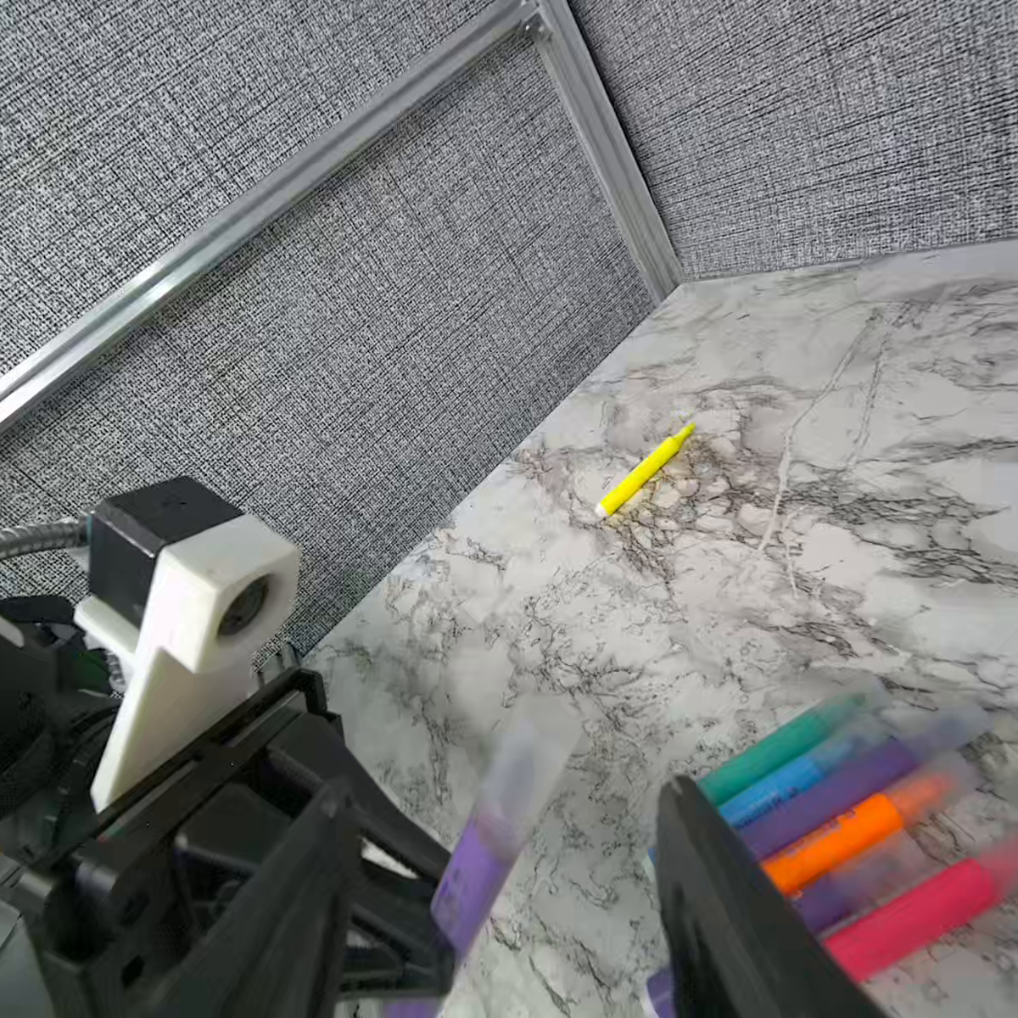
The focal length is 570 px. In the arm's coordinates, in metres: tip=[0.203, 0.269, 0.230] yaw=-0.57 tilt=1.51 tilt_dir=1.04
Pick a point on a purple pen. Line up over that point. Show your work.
Purple pen: pixel (495, 825)
Spot straight below the gripper: below the image
Offset right in the image ≈ -0.024 m
Offset up in the image ≈ 0.023 m
Image right, in the arm's axes = (cos(yaw), sin(yaw)) = (cos(-0.57), sin(-0.57)) = (0.842, -0.540)
Image up, in the arm's axes = (-sin(yaw), cos(yaw)) = (0.540, 0.842)
Move = offset right * image right + offset up * image up = -0.024 * (0.842, -0.540) + 0.023 * (0.540, 0.842) = (-0.008, 0.032) m
Target = tip + move = (0.203, 0.269) + (-0.008, 0.032) = (0.195, 0.301) m
Length of the move = sqrt((-0.008)^2 + 0.032^2) = 0.033 m
Lined up before moving (within 0.02 m)? 0.033 >= 0.02, so no
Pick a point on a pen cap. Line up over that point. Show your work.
Pen cap: pixel (948, 779)
Spot straight below the gripper: below the image
Offset right in the image ≈ 0.085 m
Offset up in the image ≈ 0.097 m
Image right, in the arm's axes = (cos(yaw), sin(yaw)) = (cos(-0.57), sin(-0.57)) = (0.842, -0.540)
Image up, in the arm's axes = (-sin(yaw), cos(yaw)) = (0.540, 0.842)
Move = offset right * image right + offset up * image up = 0.085 * (0.842, -0.540) + 0.097 * (0.540, 0.842) = (0.124, 0.036) m
Target = tip + move = (0.203, 0.269) + (0.124, 0.036) = (0.327, 0.305) m
Length of the move = sqrt(0.124^2 + 0.036^2) = 0.129 m
Lined up before moving (within 0.02 m)? 0.129 >= 0.02, so no
